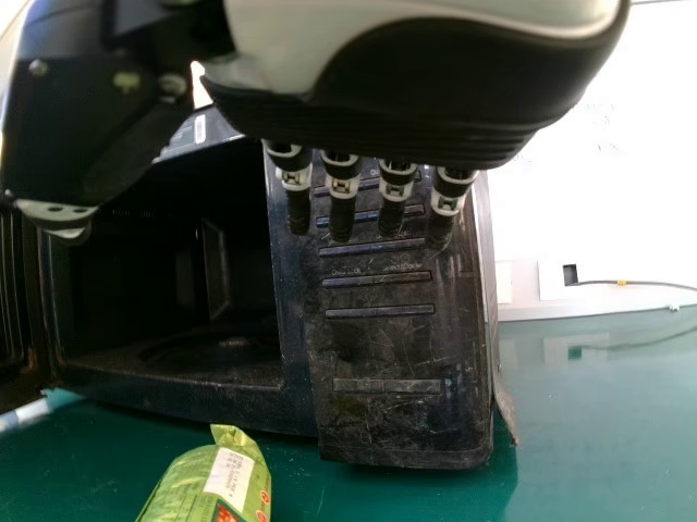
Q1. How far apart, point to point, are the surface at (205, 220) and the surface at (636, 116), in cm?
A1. 75.0

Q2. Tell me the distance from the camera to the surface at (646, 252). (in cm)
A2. 64.7

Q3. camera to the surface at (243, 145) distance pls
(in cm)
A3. 28.6

